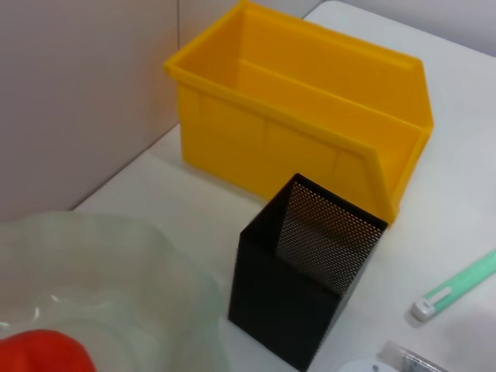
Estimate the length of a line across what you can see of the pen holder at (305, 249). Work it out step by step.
True span ≈ 12.6 cm
Edges: (254, 338), (334, 194)
Apparent span = sqrt((334 - 254)^2 + (338 - 194)^2) = 165 px
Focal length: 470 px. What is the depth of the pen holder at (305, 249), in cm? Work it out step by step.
Depth = focal length * true span / apparent span = 470 * 12.6 / 165 = 35.9 cm
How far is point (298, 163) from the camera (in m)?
0.395
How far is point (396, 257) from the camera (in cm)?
42.7
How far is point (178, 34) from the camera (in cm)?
45.0
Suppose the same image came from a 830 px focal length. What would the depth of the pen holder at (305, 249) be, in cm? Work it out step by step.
Depth = focal length * true span / apparent span = 830 * 12.6 / 165 = 63.4 cm
